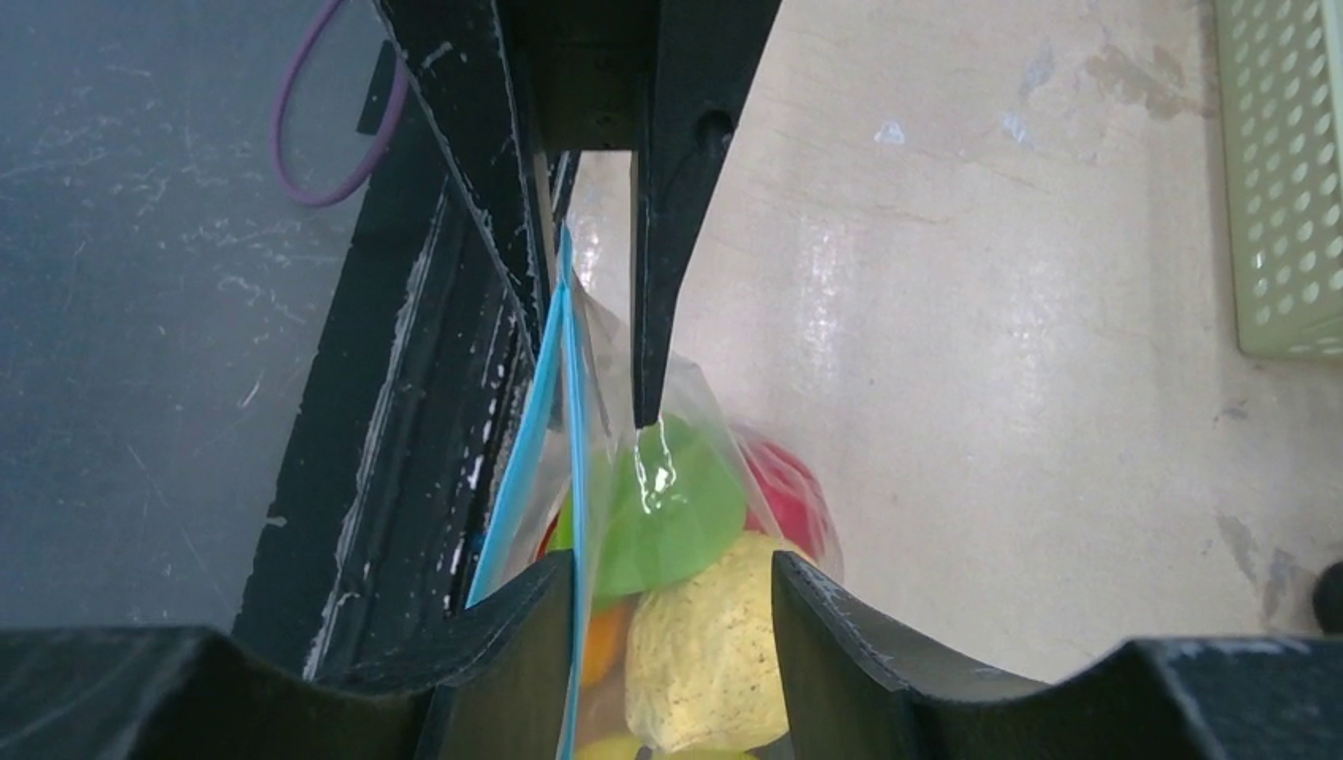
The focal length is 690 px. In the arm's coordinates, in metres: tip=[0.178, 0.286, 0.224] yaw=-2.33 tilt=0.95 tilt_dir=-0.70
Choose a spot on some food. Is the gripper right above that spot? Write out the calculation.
Food: at (702, 657)
Where the gripper would land: (694, 550)
Error right in the picture ≈ 0.002 m
Error up in the picture ≈ -0.034 m
Picture right, in the arm's axes = (cos(yaw), sin(yaw)) = (cos(-2.33), sin(-2.33)) = (-0.688, -0.725)
Picture up, in the arm's axes = (-sin(yaw), cos(yaw)) = (0.725, -0.688)
Move = error right * picture right + error up * picture up = 0.002 * (-0.688, -0.725) + (-0.034) * (0.725, -0.688) = (-0.026, 0.022) m
New position = tip + move = (0.178, 0.286) + (-0.026, 0.022) = (0.152, 0.308) m
Length of the move = sqrt((-0.026)^2 + 0.022^2) = 0.034 m
Lined up (within 0.02 m)? 0.034 >= 0.02, so no
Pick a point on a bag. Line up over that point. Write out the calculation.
Bag: at (673, 502)
Where the gripper would land: (694, 550)
Error right in the picture ≈ -0.006 m
Error up in the picture ≈ 0.015 m
Picture right, in the arm's axes = (cos(yaw), sin(yaw)) = (cos(-2.33), sin(-2.33)) = (-0.688, -0.725)
Picture up, in the arm's axes = (-sin(yaw), cos(yaw)) = (0.725, -0.688)
Move = error right * picture right + error up * picture up = -0.006 * (-0.688, -0.725) + 0.015 * (0.725, -0.688) = (0.015, -0.006) m
New position = tip + move = (0.178, 0.286) + (0.015, -0.006) = (0.193, 0.280) m
Length of the move = sqrt(0.015^2 + (-0.006)^2) = 0.016 m
Lined up to begin with (within 0.02 m)? 0.016 < 0.02, so yes
